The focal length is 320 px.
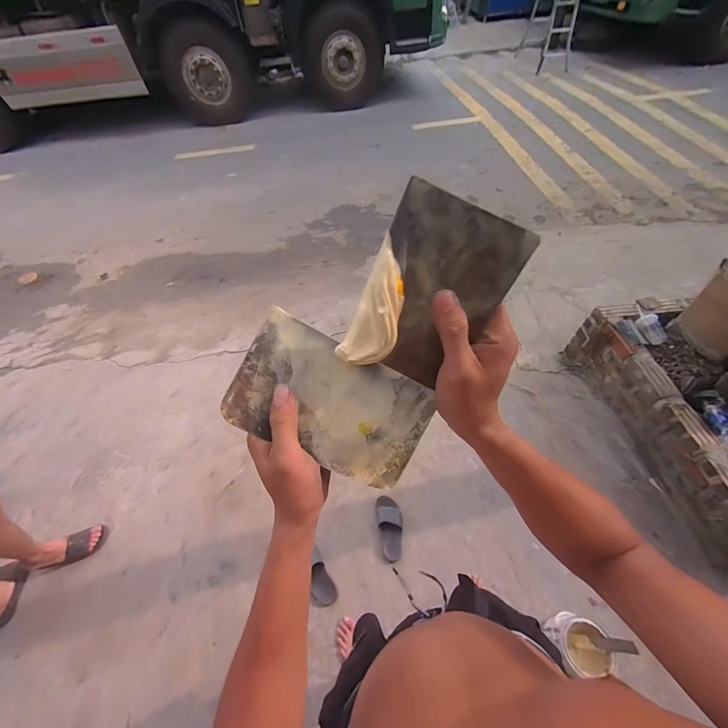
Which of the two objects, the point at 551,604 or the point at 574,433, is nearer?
the point at 551,604

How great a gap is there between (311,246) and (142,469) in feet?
6.632

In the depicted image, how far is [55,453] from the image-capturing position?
1662 mm

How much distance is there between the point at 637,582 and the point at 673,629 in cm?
3.9

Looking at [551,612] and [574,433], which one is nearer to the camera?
[551,612]

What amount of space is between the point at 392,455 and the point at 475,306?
14.8 cm

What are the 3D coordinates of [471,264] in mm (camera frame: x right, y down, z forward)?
(78, -72, 234)

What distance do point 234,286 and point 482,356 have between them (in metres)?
2.767

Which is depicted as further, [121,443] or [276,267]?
[276,267]

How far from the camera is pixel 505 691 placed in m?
0.263

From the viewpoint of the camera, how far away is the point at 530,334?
7.165 ft

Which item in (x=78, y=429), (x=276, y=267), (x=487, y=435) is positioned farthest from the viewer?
(x=276, y=267)

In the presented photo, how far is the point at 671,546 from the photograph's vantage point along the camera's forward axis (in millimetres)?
1316

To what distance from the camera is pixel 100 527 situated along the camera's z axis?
1413 mm

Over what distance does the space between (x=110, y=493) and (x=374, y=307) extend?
1881 millimetres

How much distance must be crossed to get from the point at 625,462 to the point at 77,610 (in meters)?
2.307

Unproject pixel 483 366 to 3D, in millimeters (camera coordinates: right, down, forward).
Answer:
(93, 2, 252)

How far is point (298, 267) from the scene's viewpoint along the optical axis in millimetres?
2712

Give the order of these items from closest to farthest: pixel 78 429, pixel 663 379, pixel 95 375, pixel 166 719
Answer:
1. pixel 166 719
2. pixel 663 379
3. pixel 78 429
4. pixel 95 375

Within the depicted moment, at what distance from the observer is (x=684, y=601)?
26.1cm

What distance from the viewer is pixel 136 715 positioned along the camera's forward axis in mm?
1051

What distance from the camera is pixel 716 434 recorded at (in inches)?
48.97

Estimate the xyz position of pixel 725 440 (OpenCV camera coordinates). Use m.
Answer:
(1.374, 0.290, 1.234)
